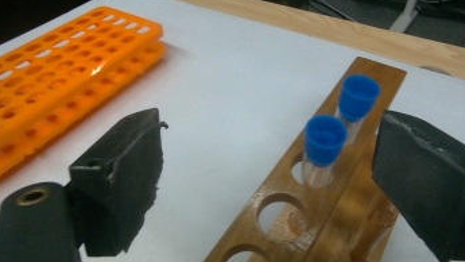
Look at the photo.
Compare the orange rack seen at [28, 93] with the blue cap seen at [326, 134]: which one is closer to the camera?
The blue cap.
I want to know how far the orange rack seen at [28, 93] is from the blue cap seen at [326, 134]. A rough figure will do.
28 cm.
